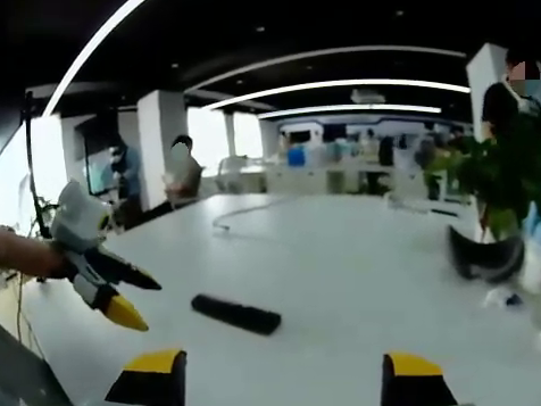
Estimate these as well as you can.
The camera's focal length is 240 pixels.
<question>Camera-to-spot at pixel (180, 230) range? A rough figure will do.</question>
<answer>80 cm.</answer>
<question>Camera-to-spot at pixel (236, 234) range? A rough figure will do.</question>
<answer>69 cm.</answer>
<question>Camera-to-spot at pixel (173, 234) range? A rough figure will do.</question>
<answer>75 cm.</answer>
